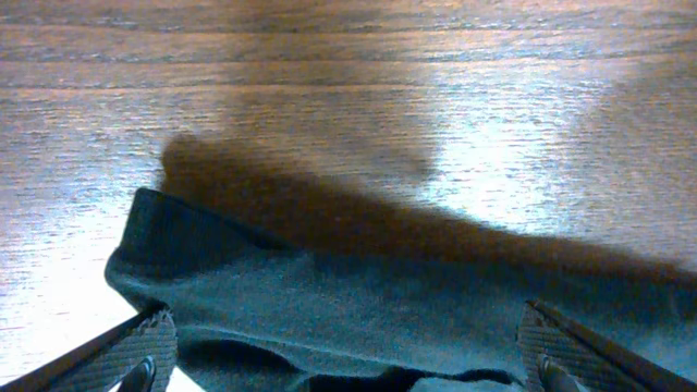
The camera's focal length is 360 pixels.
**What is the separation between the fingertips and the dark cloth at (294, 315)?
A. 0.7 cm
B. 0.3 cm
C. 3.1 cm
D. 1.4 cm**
C

